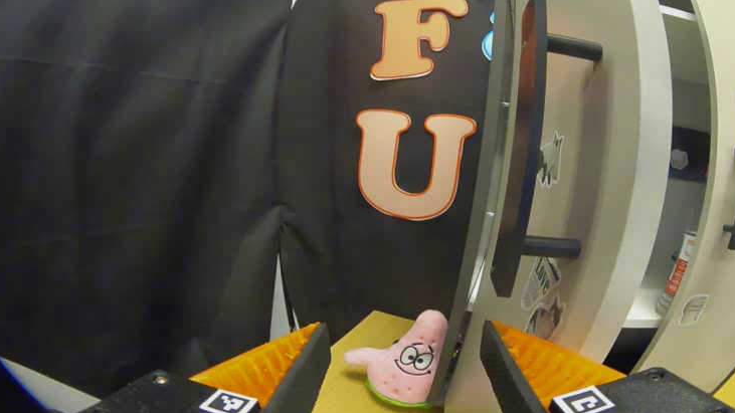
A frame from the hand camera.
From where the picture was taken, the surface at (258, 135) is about 78.3 centimeters away.
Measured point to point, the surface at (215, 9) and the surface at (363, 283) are 90.8 centimeters apart.
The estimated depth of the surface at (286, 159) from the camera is 83.5 centimeters.
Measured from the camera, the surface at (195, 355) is 63.2 centimeters away.
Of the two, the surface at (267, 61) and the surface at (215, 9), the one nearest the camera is the surface at (215, 9).
